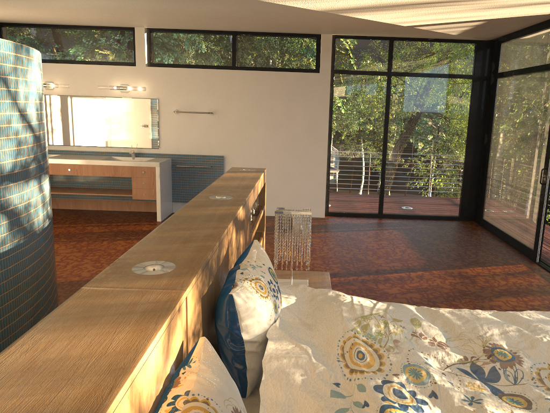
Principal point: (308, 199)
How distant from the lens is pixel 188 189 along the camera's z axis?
6611mm

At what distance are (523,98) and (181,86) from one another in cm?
427

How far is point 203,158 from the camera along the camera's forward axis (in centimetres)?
653

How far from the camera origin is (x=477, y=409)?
1494 millimetres

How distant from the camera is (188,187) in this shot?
661 cm

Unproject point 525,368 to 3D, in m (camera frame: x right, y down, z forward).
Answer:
(0.81, 0.63, 1.77)

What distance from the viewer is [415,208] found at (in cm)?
681

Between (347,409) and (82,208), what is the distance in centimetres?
620

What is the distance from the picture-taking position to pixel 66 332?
1.13 m

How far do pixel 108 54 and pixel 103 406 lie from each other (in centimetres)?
641

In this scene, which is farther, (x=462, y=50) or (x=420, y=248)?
(x=462, y=50)

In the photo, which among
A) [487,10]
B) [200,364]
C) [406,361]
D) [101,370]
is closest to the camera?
[101,370]

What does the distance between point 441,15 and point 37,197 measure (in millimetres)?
3149

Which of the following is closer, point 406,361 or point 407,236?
point 406,361

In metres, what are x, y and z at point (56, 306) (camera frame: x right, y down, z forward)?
(-1.27, 0.54, 2.40)

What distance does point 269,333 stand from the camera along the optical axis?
176cm

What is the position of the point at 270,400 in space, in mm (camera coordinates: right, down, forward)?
(-118, 634, 1495)

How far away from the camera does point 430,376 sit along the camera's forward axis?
1628 millimetres

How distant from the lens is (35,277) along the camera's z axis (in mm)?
2061

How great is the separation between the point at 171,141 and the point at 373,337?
17.5 ft

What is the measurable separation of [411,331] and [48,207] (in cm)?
177

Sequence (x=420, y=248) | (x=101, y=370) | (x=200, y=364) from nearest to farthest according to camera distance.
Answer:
1. (x=101, y=370)
2. (x=200, y=364)
3. (x=420, y=248)

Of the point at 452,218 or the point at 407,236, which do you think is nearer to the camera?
the point at 407,236
